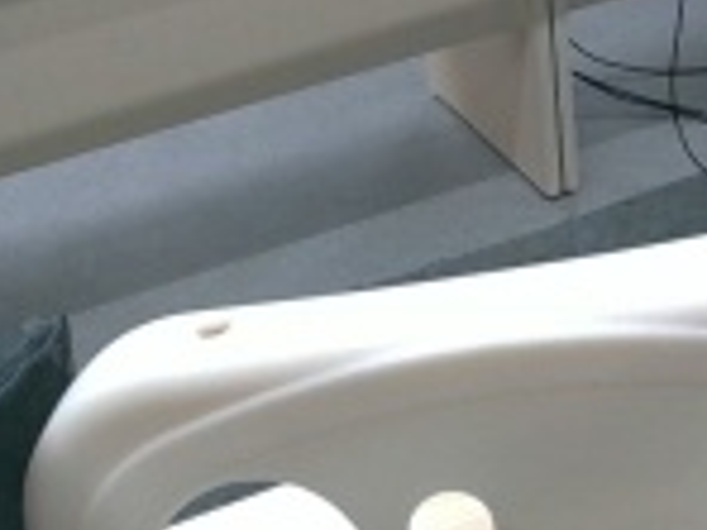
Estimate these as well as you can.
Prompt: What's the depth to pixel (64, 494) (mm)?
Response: approximately 80 millimeters

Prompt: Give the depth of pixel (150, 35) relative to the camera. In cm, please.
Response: approximately 149.4 centimeters

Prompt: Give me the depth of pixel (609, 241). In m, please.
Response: approximately 1.693 meters

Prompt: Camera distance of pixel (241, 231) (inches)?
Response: approximately 76.8 inches

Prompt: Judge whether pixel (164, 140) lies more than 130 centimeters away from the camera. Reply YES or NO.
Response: YES

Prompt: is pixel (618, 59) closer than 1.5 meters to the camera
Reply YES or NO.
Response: NO

